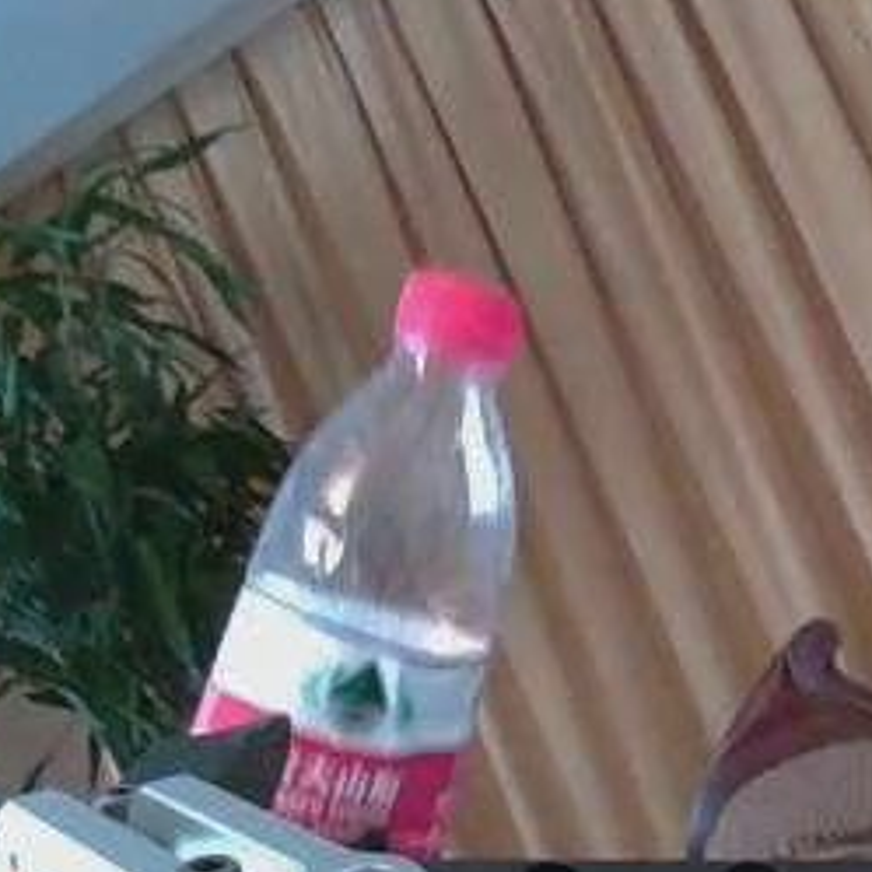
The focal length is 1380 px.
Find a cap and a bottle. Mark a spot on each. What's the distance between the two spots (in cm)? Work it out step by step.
Cap: at (453, 313), depth ~ 34.2 cm
Bottle: at (362, 628), depth ~ 32.8 cm
Difference in the image plane ~ 7.9 cm
Depth difference = 34.2 - 32.8 = 1.4 cm
Total distance = sqrt(difference in the image plane**2 + depth difference**2) = sqrt(7.9**2 + 1.4**2) = 8.0 cm
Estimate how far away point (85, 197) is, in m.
2.232
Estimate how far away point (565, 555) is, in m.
2.621
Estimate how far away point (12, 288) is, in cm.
232.3
